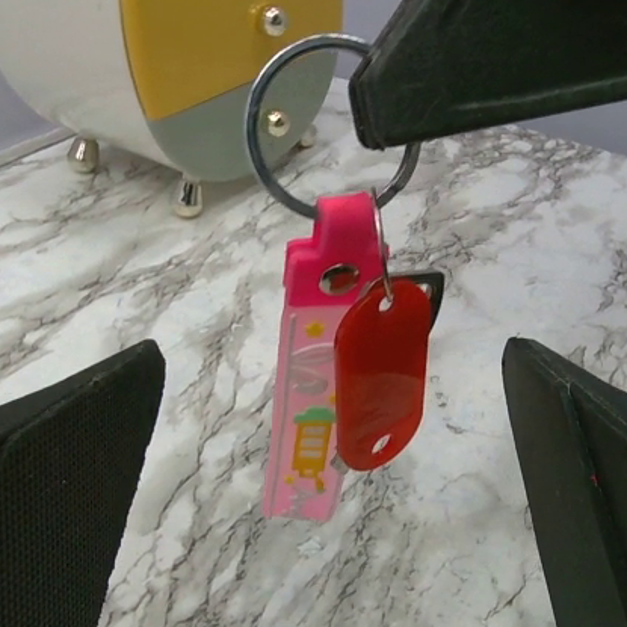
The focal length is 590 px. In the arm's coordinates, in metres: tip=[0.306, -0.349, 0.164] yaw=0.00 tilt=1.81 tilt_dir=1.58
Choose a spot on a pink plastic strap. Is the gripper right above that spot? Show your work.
Pink plastic strap: at (304, 475)
Going straight down, the gripper lands at: (332, 625)
Gap right in the picture ≈ -0.006 m
Gap up in the picture ≈ -0.025 m (measured in the arm's xy plane; from this camera angle, the point appears above the landing spot)
Picture right, in the arm's axes = (cos(yaw), sin(yaw)) = (cos(0.00), sin(0.00)) = (1.000, 0.000)
Picture up, in the arm's axes = (-sin(yaw), cos(yaw)) = (0.000, 1.000)
Move = gap right * picture right + gap up * picture up = -0.006 * (1.000, 0.000) + (-0.025) * (0.000, 1.000) = (-0.006, -0.025) m
New position = tip + move = (0.306, -0.349) + (-0.006, -0.025) = (0.300, -0.374) m
Length of the move = sqrt((-0.006)^2 + (-0.025)^2) = 0.026 m
Lined up (within 0.02 m)? 0.026 >= 0.02, so no
